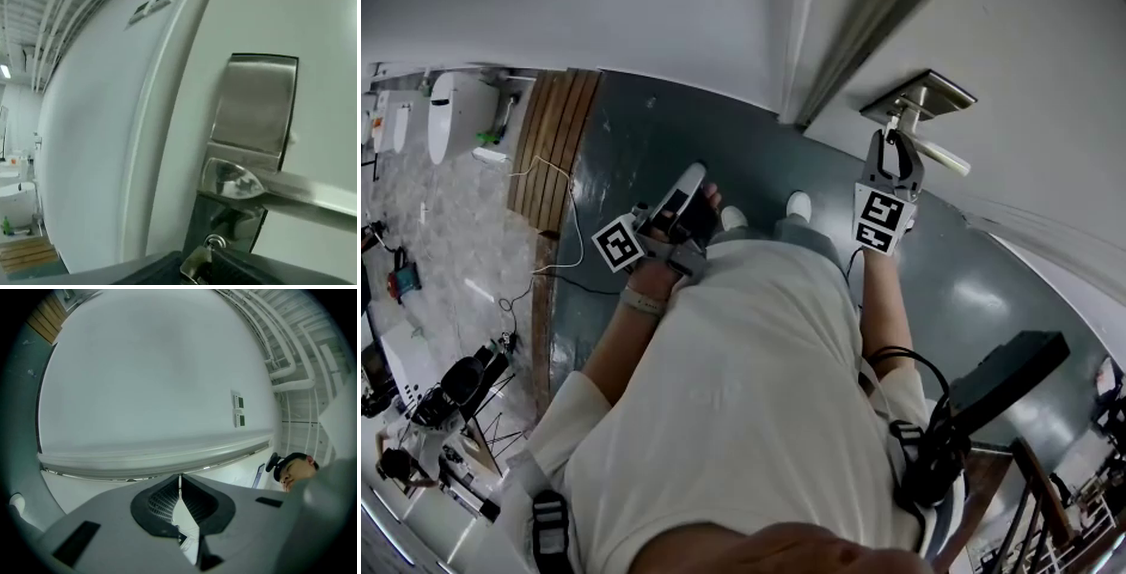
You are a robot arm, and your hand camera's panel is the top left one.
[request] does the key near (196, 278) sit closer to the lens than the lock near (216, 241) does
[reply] yes
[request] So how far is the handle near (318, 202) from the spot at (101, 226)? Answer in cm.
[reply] 43.4 cm
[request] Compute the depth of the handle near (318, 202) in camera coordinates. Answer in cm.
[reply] 7.8 cm
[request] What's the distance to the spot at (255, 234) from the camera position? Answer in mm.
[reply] 95 mm
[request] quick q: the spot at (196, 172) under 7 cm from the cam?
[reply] no
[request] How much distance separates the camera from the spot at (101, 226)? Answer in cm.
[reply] 31.5 cm
